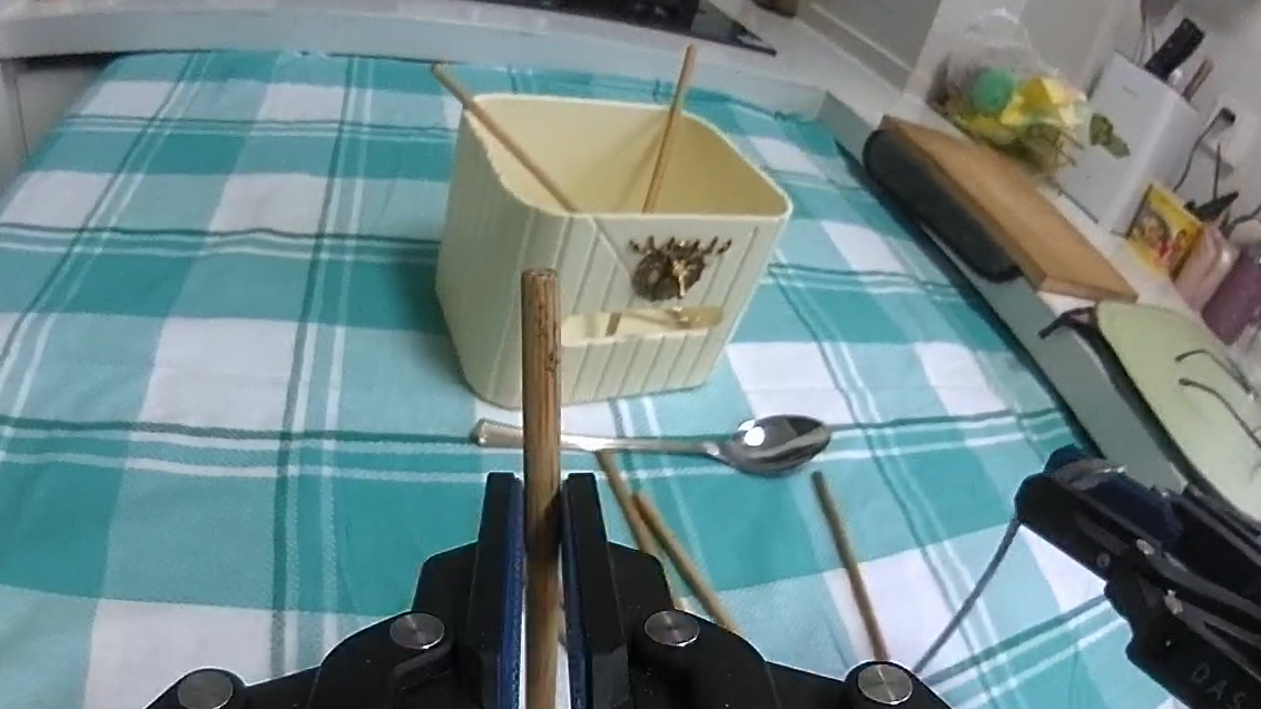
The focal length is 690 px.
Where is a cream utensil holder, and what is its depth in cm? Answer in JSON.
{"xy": [697, 258], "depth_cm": 32.2}
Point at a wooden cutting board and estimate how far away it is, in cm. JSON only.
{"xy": [987, 183], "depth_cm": 62.4}
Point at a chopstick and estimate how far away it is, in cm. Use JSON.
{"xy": [827, 499], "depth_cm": 34.9}
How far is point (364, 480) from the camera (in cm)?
30.6
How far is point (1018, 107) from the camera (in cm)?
74.4
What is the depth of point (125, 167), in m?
0.46
